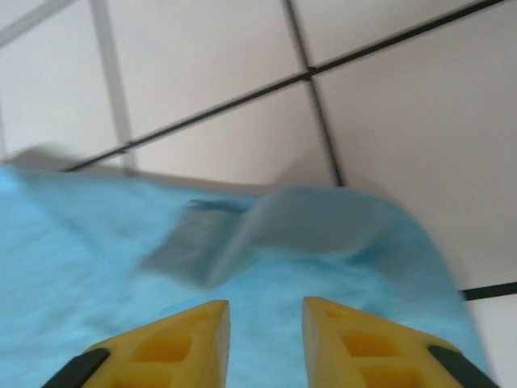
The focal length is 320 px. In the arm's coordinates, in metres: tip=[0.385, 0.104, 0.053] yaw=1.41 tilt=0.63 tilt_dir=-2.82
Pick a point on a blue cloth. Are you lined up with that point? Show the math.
Blue cloth: pixel (323, 234)
Where the gripper would land if lowered straight down: (297, 286)
Gap right in the image ≈ 0.012 m
Gap up in the image ≈ 0.021 m
Image right, in the arm's axes = (cos(yaw), sin(yaw)) = (cos(1.41), sin(1.41)) = (0.160, 0.987)
Image up, in the arm's axes = (-sin(yaw), cos(yaw)) = (-0.987, 0.160)
Move = gap right * image right + gap up * image up = 0.012 * (0.160, 0.987) + 0.021 * (-0.987, 0.160) = (-0.019, 0.015) m
Goal = tip + move = (0.385, 0.104) + (-0.019, 0.015) = (0.366, 0.119) m
Length of the move = sqrt((-0.019)^2 + 0.015^2) = 0.024 m
Lined up (within 0.02 m)? 0.024 >= 0.02, so no
